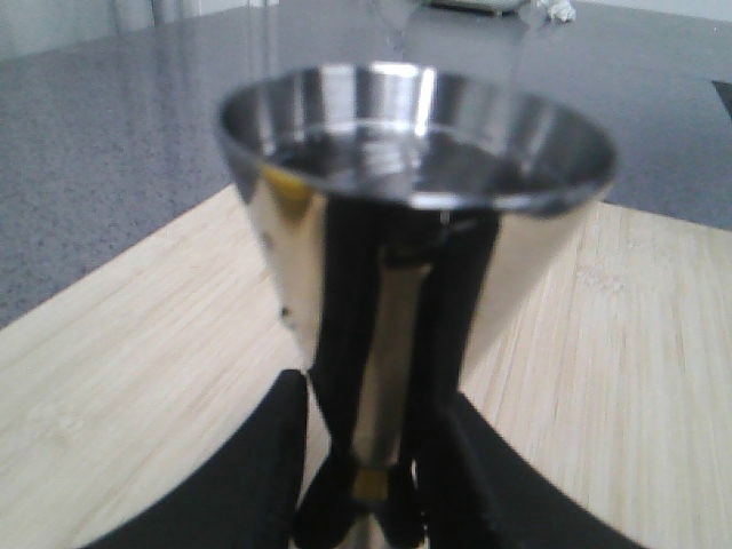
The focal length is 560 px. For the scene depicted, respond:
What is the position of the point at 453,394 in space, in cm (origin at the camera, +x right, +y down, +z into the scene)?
(1.3, 2.1, 8.3)

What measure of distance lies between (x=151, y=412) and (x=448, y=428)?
0.112 metres

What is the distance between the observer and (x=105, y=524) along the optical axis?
0.135 metres

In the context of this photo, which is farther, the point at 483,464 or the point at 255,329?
the point at 255,329

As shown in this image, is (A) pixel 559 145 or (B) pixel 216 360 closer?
(A) pixel 559 145

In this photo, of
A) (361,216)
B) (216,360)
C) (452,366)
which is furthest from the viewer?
(216,360)

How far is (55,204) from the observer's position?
0.974ft

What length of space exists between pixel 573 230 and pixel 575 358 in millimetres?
80

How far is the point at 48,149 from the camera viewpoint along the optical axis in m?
0.352

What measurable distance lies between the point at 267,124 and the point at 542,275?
183 millimetres

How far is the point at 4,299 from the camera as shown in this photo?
23.1 centimetres

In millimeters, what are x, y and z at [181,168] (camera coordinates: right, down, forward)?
(-113, -51, 346)

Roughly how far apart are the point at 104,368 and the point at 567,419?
14.7cm

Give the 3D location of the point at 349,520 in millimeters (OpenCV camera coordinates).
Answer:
(-3, 44, 92)

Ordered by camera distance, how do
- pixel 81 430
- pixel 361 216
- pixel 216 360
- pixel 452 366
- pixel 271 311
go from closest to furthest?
pixel 361 216 < pixel 452 366 < pixel 81 430 < pixel 216 360 < pixel 271 311

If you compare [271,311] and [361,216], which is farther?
[271,311]

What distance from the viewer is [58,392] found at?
0.550 ft

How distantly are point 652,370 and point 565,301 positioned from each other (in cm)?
4.3

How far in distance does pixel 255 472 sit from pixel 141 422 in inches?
4.17

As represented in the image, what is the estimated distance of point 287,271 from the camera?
6.4 centimetres

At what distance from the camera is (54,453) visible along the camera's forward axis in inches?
5.92

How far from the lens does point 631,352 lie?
0.211 m

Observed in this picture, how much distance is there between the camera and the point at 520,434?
0.173 m
